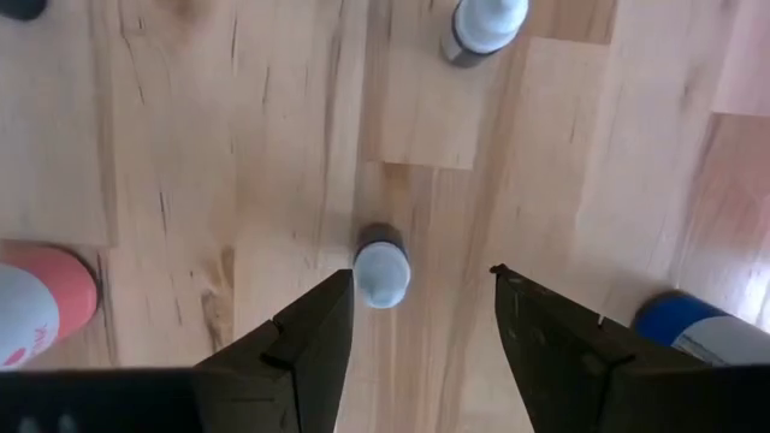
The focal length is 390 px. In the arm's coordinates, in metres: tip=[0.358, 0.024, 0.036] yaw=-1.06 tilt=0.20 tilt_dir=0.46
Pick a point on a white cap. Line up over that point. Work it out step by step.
White cap: pixel (381, 271)
Going straight down, the gripper lands at: (417, 247)
Offset right in the image ≈ -0.013 m
Offset up in the image ≈ 0.001 m
Image right, in the arm's axes = (cos(yaw), sin(yaw)) = (cos(-1.06), sin(-1.06)) = (0.489, -0.872)
Image up, in the arm's axes = (-sin(yaw), cos(yaw)) = (0.872, 0.489)
Move = offset right × image right + offset up × image up = -0.013 × (0.489, -0.872) + 0.001 × (0.872, 0.489) = (-0.005, 0.012) m
Goal = tip + move = (0.358, 0.024) + (-0.005, 0.012) = (0.353, 0.036) m
Distance to move = √((-0.005)² + 0.012²) = 0.013 m
Lined up to begin with (within 0.02 m)? 0.013 < 0.02, so yes
